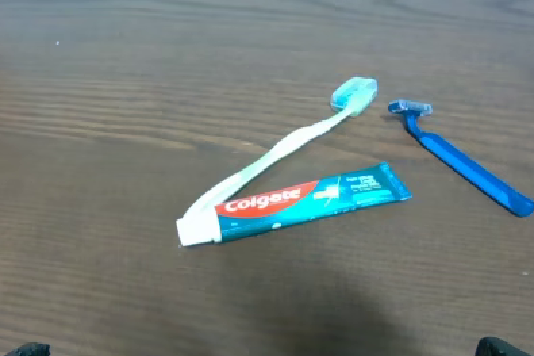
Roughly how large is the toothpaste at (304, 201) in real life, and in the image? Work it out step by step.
Actual size ≈ 14.4 cm
Edges: (179, 231), (399, 180)
Apparent size = √((399 − 179)² + (231 − 180)²) = 226 px
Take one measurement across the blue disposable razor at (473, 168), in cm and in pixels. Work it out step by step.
Actual size ≈ 11.2 cm
Edges: (399, 100), (524, 216)
Apparent size = √((524 − 399)² + (216 − 100)²) = 171 px
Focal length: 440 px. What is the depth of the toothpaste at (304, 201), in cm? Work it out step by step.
Depth = focal length × actual size ÷ apparent size = 440 × 14.4 ÷ 226 = 28.0 cm
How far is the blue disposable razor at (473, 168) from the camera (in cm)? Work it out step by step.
Depth = focal length × actual size ÷ apparent size = 440 × 11.2 ÷ 171 = 28.8 cm
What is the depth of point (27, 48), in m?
0.43
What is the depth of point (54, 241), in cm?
27.2
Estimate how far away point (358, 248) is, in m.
0.26
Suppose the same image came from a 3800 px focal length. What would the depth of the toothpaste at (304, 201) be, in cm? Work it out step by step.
Depth = focal length × actual size ÷ apparent size = 3800 × 14.4 ÷ 226 = 242.1 cm
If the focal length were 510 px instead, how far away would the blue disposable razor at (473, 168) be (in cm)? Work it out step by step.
Depth = focal length × actual size ÷ apparent size = 510 × 11.2 ÷ 171 = 33.4 cm
